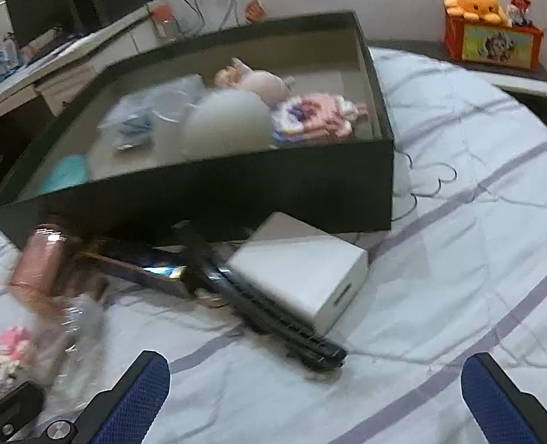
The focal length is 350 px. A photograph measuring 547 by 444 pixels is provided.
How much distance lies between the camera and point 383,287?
149 mm

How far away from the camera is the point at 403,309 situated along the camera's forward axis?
13.9cm

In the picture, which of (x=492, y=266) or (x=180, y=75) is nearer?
(x=492, y=266)

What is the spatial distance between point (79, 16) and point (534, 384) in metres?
1.481

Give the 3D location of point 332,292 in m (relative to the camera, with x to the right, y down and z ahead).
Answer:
(0.023, 0.028, 0.135)

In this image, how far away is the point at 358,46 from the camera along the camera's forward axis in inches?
11.05

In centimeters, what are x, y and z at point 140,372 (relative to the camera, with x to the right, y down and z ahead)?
(-4.0, 4.2, 9.1)

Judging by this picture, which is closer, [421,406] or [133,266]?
[421,406]

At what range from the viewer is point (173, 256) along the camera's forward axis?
17.2 cm

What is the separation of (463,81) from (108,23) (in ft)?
4.100

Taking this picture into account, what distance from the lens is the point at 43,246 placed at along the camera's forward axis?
17.6 cm

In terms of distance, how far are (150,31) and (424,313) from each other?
143.9cm

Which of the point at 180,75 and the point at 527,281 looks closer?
the point at 527,281

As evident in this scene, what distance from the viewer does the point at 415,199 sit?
0.180m

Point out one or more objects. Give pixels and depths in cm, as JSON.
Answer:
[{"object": "box", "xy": [263, 186], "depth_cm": 16.0}]

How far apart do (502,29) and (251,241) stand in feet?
3.864

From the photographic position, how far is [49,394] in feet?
0.477

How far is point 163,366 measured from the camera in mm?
103
